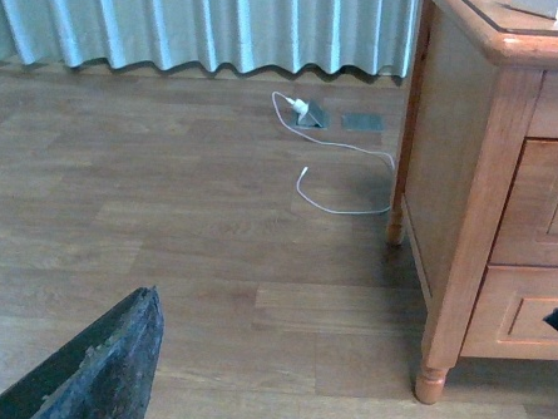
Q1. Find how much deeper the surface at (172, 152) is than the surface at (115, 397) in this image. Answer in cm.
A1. about 123.1 cm

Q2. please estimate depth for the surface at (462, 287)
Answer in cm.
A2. about 54.0 cm

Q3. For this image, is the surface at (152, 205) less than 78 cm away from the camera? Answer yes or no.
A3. no

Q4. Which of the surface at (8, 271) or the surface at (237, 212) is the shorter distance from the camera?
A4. the surface at (8, 271)

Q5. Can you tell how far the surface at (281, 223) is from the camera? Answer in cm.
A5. about 104.6 cm

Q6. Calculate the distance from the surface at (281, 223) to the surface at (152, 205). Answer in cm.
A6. about 28.9 cm

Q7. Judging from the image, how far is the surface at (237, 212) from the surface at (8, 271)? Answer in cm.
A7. about 44.2 cm

